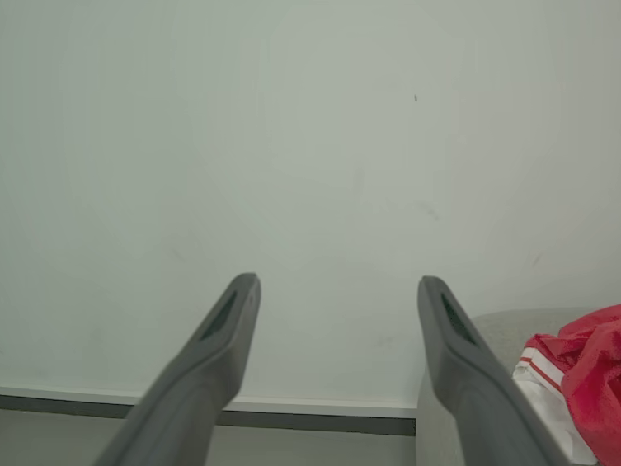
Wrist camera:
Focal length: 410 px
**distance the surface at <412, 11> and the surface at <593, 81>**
Straight line: 255mm.

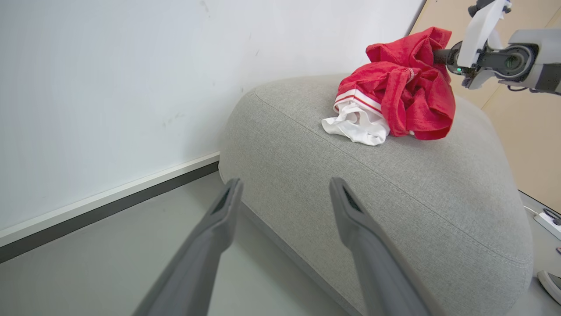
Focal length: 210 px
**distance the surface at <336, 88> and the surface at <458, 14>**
Straight line: 1190mm.

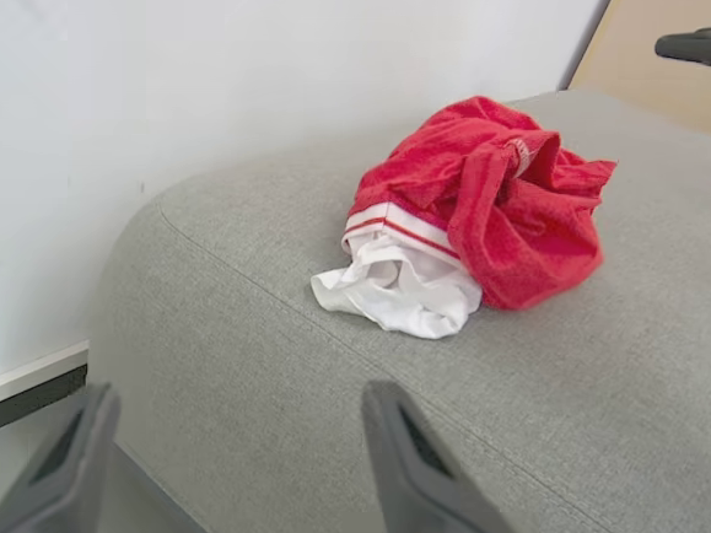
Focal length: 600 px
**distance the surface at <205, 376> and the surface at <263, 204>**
Straight line: 144mm.

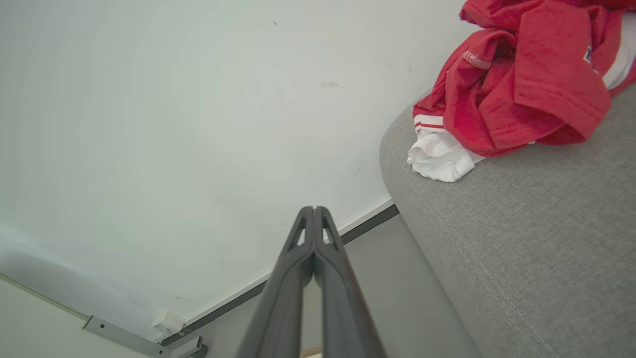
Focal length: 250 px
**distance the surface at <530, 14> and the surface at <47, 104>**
Straight line: 871mm.

